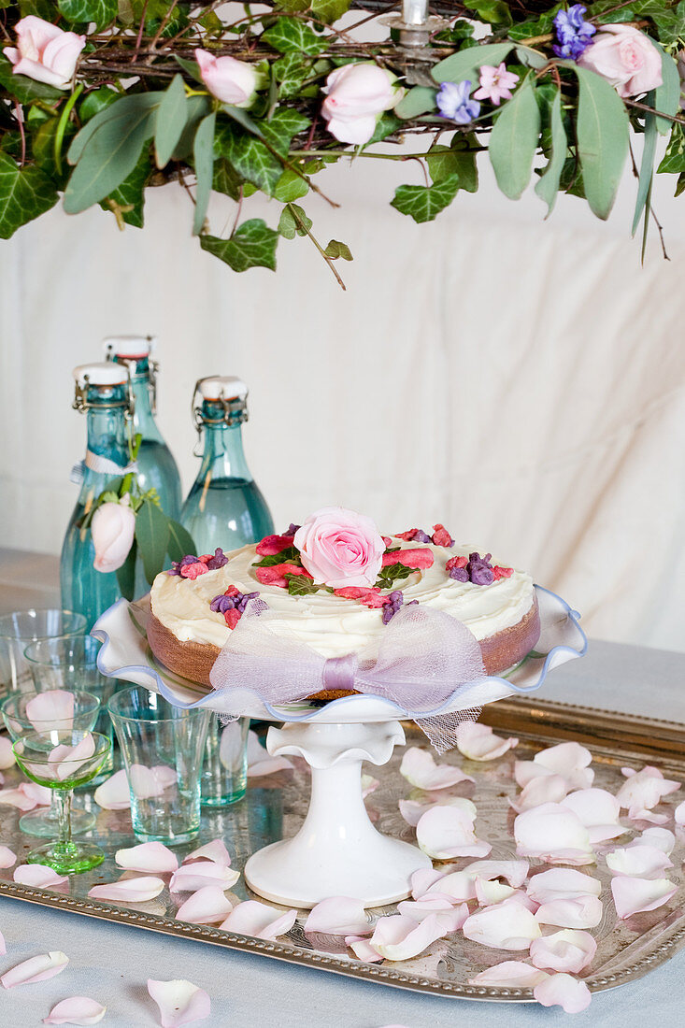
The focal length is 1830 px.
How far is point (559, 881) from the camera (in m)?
1.128
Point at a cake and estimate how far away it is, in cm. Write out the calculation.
Pixel: (339, 594)
Edges: (151, 600), (534, 588)
Size in pixels = √((534 − 151)² + (600 − 588)²) = 383 px
Physical size ≈ 23.2 cm
Distance from the camera = focal length × physical size ÷ size in pixels = 1830 × 23.2 ÷ 383 = 110.9 cm
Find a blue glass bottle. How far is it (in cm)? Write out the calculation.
Pixel: (97, 479)
Edges: (87, 629), (107, 364)
Size in pixels = √((107 − 87)² + (629 − 364)²) = 266 px
Physical size ≈ 19.1 cm
Distance from the camera = focal length × physical size ÷ size in pixels = 1830 × 19.1 ÷ 266 = 131.4 cm
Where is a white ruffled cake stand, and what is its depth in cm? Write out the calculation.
Pixel: (335, 759)
Edges: (104, 672), (585, 648)
Size in pixels = √((585 − 104)² + (672 − 648)²) = 482 px
Physical size ≈ 29.6 cm
Distance from the camera = focal length × physical size ÷ size in pixels = 1830 × 29.6 ÷ 482 = 112.4 cm
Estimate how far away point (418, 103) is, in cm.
98.1
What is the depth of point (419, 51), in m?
0.986
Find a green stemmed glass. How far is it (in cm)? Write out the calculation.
Pixel: (63, 778)
Edges: (60, 730), (69, 874)
Size in pixels = √((69 − 60)² + (874 − 730)²) = 144 px
Physical size ≈ 9.0 cm
Distance from the camera = focal length × physical size ÷ size in pixels = 1830 × 9.0 ÷ 144 = 114.4 cm
